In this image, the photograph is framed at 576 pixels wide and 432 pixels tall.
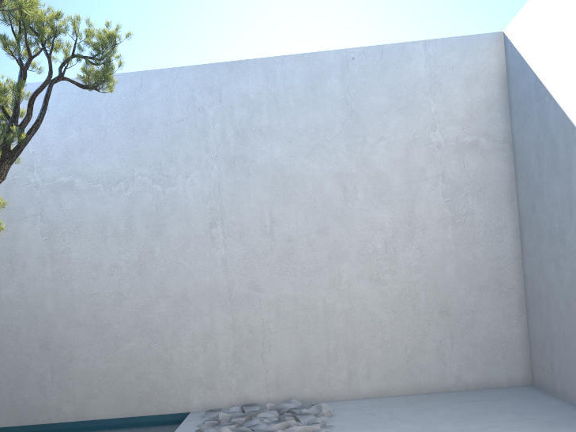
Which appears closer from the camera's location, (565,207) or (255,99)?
(565,207)

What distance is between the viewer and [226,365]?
5476mm

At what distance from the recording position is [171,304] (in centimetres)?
553

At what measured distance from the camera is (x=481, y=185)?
557 centimetres

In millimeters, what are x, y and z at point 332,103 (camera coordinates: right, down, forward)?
(344, -872, 5650)

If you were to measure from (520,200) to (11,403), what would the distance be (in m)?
4.34

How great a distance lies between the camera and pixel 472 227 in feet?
18.2

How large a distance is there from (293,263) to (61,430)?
2.30 meters

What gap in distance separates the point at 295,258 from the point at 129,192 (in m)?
1.43

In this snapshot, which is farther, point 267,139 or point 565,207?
point 267,139

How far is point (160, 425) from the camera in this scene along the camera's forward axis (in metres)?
5.25

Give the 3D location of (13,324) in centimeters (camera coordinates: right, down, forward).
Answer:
(-223, 87, 554)

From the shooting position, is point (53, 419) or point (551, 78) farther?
point (53, 419)

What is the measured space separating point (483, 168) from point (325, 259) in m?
1.41

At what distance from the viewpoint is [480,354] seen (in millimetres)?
5450

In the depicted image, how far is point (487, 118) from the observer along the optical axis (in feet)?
18.4

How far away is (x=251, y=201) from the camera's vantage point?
18.4 ft

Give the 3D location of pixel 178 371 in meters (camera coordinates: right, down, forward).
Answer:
(-0.87, 1.24, 5.48)

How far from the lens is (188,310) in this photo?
5521 millimetres

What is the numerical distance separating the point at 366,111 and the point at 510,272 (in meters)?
1.69

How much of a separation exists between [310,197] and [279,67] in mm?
1055
